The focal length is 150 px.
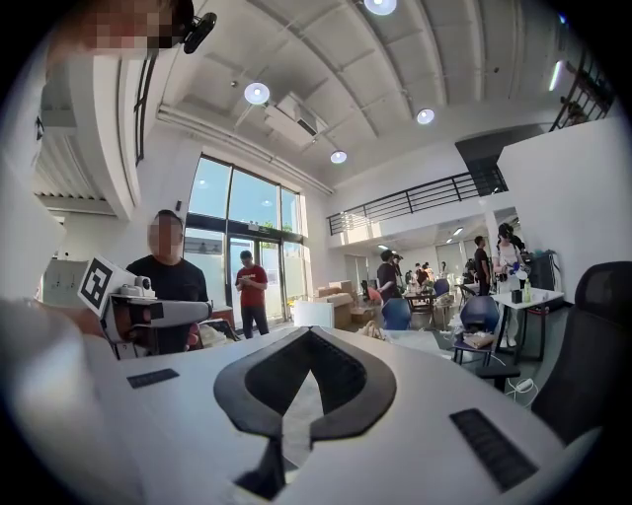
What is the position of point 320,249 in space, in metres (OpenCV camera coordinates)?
(0.232, -0.174, 5.243)

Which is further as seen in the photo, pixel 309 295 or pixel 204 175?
pixel 309 295

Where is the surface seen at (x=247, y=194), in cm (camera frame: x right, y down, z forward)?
(-181.8, -162.5, 373.8)

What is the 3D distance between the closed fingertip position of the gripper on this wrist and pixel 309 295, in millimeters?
4748

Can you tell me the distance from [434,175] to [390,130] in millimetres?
2385

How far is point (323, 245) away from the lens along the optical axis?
5422 mm

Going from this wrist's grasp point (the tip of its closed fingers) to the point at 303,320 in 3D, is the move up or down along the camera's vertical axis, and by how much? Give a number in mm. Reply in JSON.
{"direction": "down", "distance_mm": 1533}

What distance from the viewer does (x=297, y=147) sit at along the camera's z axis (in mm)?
4617

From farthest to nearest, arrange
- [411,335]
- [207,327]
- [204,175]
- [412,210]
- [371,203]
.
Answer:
[371,203]
[412,210]
[204,175]
[207,327]
[411,335]

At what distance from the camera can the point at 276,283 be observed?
13.244ft

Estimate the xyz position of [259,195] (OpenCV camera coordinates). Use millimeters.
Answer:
(-1585, -1695, 4037)

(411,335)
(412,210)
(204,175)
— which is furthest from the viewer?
(412,210)

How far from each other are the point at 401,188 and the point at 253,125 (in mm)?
4996

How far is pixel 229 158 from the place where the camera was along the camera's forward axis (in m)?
3.200

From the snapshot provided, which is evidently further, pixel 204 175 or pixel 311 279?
pixel 311 279

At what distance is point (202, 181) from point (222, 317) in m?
3.049

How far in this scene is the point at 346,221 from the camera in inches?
214.69

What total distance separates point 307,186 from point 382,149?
3.094m

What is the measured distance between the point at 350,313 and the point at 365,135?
19.363 feet

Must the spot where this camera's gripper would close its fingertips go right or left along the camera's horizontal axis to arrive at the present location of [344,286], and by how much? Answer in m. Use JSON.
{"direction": "right", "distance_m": 0.859}

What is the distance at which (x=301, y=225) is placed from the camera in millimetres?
5042

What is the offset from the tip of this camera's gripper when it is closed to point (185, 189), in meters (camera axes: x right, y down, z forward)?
(-2.581, -1.347, 2.211)

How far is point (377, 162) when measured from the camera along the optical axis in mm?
4581

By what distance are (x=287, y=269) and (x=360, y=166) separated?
14.965 feet

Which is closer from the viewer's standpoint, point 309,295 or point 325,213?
point 309,295

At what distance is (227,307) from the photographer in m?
2.767

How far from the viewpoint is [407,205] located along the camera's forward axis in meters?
4.127
